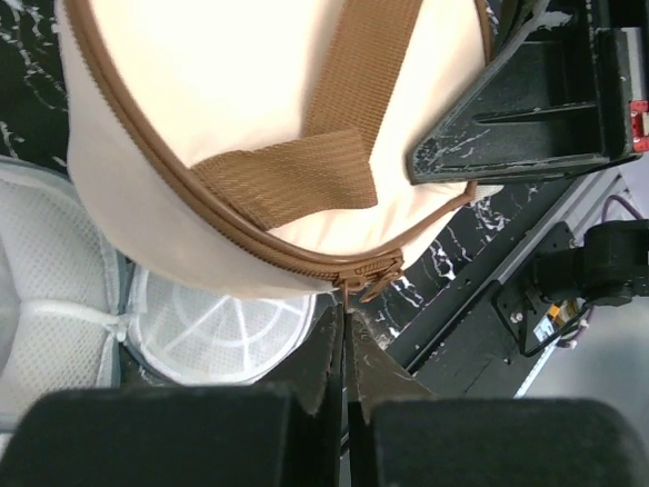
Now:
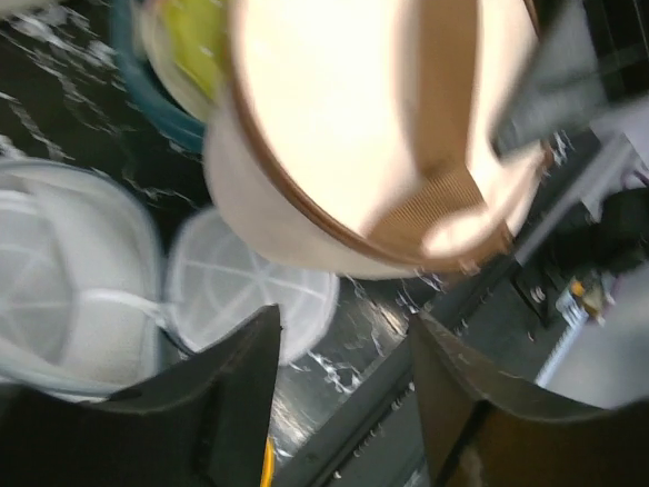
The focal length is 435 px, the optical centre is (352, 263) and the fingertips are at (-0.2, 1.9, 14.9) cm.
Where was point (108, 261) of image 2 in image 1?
[64, 269]
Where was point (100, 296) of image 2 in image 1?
[51, 308]
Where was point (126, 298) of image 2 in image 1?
[81, 310]
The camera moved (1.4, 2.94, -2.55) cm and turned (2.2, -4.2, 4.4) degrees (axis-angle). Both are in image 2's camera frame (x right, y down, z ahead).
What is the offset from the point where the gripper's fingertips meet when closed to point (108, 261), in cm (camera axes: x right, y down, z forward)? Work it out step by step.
Match in image 1: (64, 269)
Lens distortion: small
Without the rotation = (64, 269) rotated by (-2.2, 4.2, -4.4) degrees = (109, 305)
Parallax in y = 305 - 261 = 44 px
Pixels from centre = 305 - 263 = 42 px
Depth = (focal length * move down - pixels from centre * move ahead) / parallax = (435 * 2.94 - 42 * (-2.55)) / 44 = (1278.9 - (-107.1)) / 44 = 1386 / 44 = 31.5 cm
Right of the camera ≈ -17.9 cm
Down from the camera ≈ -0.1 cm
Offset = (right, down, depth) - fingertips = (-17.9, -0.1, 31.5) - (-0.2, 1.9, 14.9) = (-17.7, -2.0, 16.6) cm
Between the fingers? no
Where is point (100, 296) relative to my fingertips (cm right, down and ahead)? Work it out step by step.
Match in image 1: (51, 308)
Lens distortion: small
Without the rotation = (51, 308) rotated by (-2.2, 4.2, -4.4) degrees = (99, 343)
Parallax in y = 343 - 296 = 47 px
Pixels from centre = 343 - 263 = 80 px
Depth = (focal length * move down - pixels from centre * move ahead) / parallax = (435 * 2.94 - 80 * (-2.55)) / 47 = (1278.9 - (-204)) / 47 = 1482.9 / 47 = 31.6 cm
Right of the camera ≈ -18.6 cm
Down from the camera ≈ 2.4 cm
Offset = (right, down, depth) - fingertips = (-18.6, 2.4, 31.6) - (-0.2, 1.9, 14.9) = (-18.4, 0.5, 16.7) cm
Between the fingers? no
